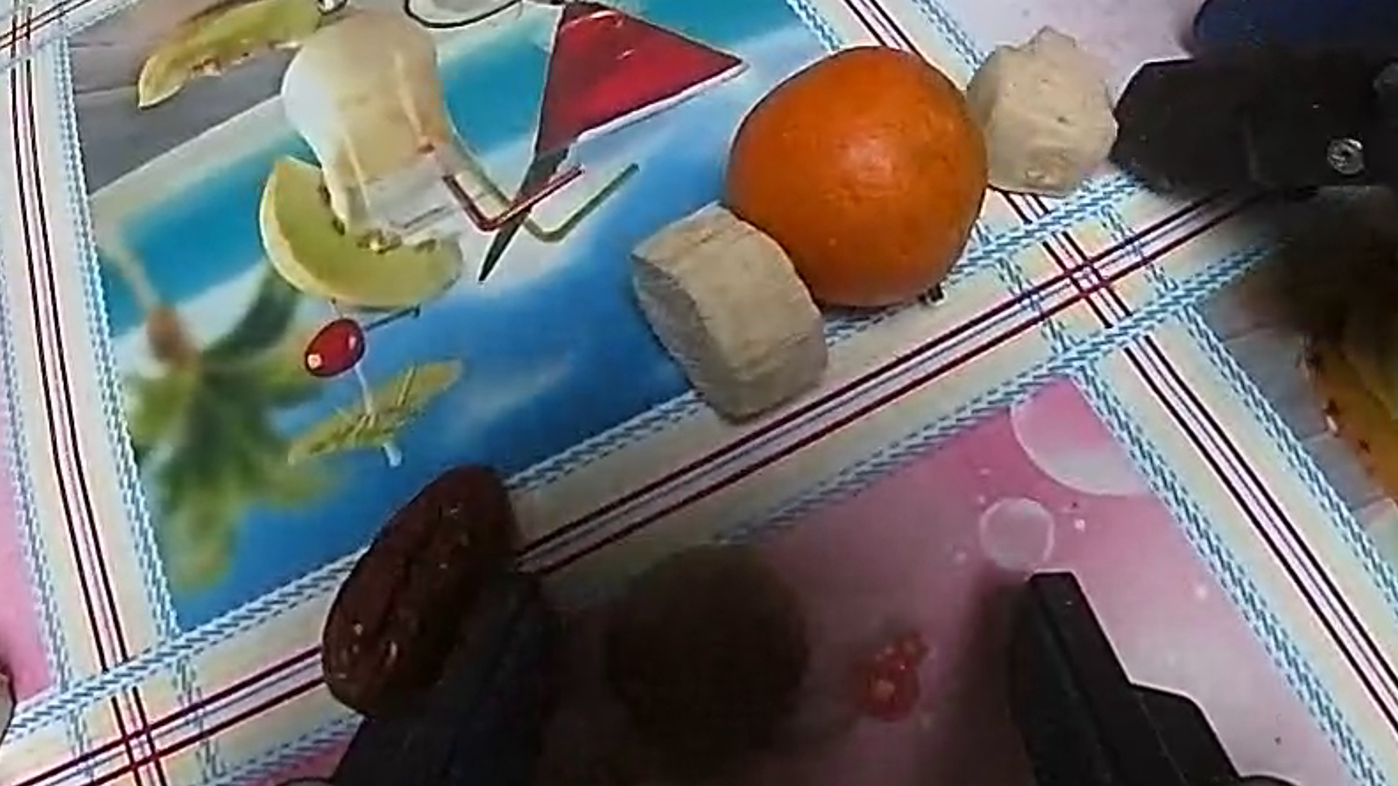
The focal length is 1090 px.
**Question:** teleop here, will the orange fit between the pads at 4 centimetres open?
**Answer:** Yes.

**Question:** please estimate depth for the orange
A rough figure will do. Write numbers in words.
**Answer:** Twelve centimetres.

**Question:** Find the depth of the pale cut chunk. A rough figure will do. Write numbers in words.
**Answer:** Twelve centimetres.

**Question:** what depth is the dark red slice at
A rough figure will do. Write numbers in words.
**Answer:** Eleven centimetres.

